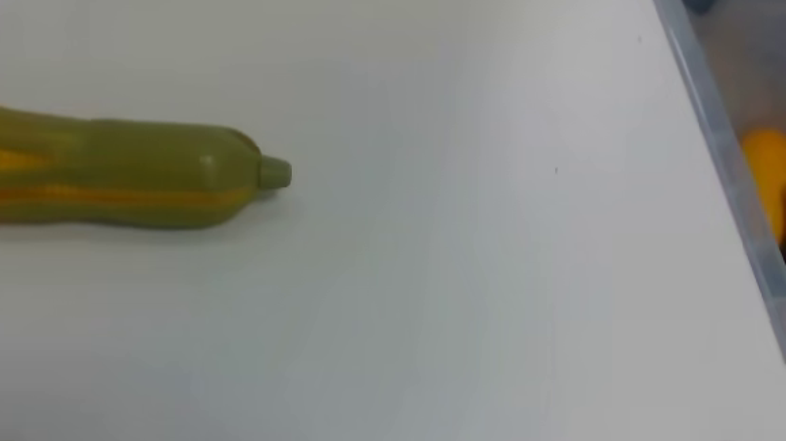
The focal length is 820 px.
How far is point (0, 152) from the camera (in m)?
0.39
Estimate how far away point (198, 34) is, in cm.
46.7
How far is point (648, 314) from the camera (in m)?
0.40
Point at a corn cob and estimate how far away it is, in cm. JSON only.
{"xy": [95, 173], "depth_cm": 38.3}
